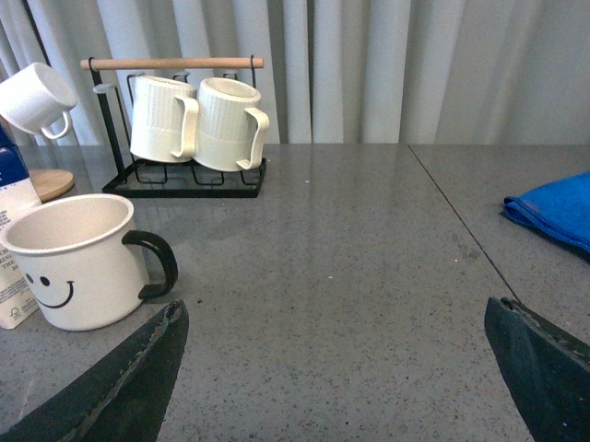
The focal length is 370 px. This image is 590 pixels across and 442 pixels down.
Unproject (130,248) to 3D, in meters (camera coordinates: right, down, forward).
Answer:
(-0.137, 0.019, 0.303)

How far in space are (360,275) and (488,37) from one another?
0.569 metres

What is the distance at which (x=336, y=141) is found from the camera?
0.757 m

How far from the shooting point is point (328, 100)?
711mm

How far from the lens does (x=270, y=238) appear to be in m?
0.435

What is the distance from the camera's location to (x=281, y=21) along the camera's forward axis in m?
0.654

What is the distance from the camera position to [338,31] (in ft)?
2.102

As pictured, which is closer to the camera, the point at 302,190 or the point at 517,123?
the point at 302,190

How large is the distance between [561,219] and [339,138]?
0.433 meters

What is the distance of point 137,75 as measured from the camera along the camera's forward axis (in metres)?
0.469

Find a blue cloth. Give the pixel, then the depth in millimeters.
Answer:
[552, 213], 435 millimeters

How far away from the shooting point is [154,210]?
503 mm

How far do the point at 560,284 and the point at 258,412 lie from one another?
31.1cm

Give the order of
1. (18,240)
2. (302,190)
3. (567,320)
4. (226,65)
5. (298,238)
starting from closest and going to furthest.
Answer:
(18,240), (567,320), (298,238), (226,65), (302,190)

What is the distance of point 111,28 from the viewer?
637 mm

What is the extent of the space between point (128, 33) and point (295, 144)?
0.357 metres

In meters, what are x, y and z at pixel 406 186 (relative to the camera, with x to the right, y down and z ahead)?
(0.169, -0.060, 0.560)

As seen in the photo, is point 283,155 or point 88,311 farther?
point 283,155
